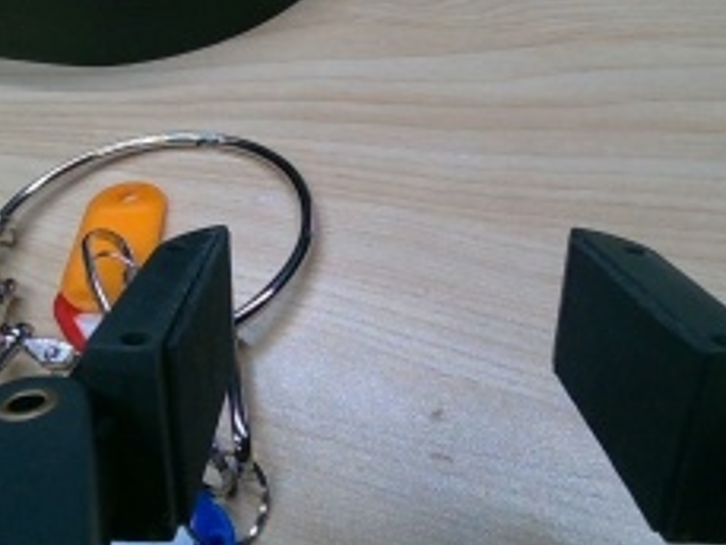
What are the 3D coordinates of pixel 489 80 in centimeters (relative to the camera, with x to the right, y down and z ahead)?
(3.8, -5.8, 20.8)

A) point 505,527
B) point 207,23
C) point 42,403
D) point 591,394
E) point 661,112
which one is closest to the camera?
point 42,403

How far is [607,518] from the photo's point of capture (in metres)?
0.126

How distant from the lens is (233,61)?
0.756ft

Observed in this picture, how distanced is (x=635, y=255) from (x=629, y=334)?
14mm

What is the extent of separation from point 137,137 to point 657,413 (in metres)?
0.177

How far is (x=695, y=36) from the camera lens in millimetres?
211

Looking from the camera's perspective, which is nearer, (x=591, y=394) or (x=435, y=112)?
(x=591, y=394)

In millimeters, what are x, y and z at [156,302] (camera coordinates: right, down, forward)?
(-24, 3, 80)

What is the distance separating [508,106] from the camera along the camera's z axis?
200 millimetres

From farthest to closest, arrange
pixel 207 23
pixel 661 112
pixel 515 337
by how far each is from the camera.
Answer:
pixel 207 23
pixel 661 112
pixel 515 337

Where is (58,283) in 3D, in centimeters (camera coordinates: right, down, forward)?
(-7.9, 0.3, 17.6)

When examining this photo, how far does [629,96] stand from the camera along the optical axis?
19.7 cm

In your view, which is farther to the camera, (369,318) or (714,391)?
(369,318)

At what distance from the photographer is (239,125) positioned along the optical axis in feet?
0.686

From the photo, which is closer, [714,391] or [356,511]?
[714,391]

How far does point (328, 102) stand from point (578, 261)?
0.428ft

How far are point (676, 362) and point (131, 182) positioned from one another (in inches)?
6.27

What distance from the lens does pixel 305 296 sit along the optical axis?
0.165 metres

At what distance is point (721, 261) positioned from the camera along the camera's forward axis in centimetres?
15.8

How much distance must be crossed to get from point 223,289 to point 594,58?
0.520 ft

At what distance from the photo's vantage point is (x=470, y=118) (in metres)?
0.198

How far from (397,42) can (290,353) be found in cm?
12.1
